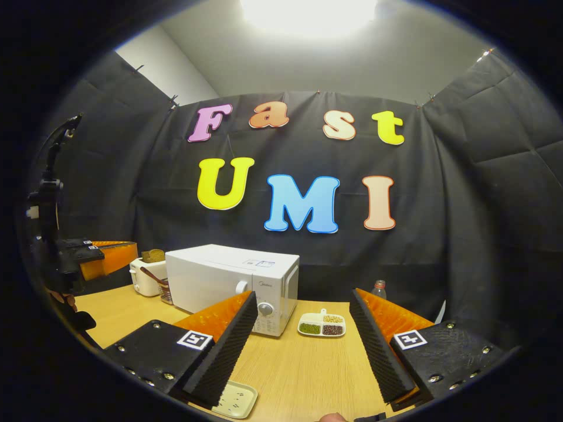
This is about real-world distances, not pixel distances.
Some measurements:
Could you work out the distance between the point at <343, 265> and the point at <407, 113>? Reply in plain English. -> About 1094 mm, straight-line.
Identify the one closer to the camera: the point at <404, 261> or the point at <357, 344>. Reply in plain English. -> Should be the point at <357, 344>.
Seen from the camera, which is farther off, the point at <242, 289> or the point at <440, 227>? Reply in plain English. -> The point at <440, 227>, by depth.
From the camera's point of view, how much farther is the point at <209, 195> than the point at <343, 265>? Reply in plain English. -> by 160 mm
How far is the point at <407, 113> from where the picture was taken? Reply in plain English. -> That's 817 mm.
